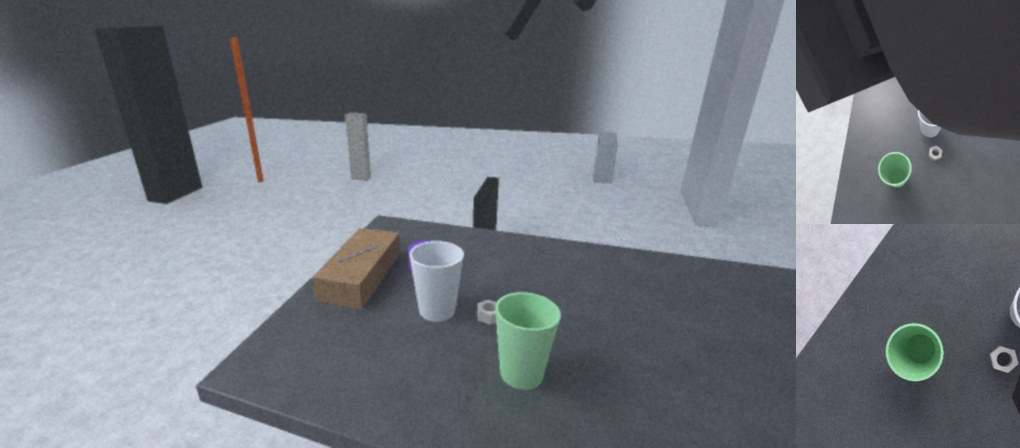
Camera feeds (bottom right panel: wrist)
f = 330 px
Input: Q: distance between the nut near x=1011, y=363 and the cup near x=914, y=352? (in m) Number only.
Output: 0.135
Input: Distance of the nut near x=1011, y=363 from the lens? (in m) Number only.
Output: 0.481
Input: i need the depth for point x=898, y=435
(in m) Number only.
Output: 0.518
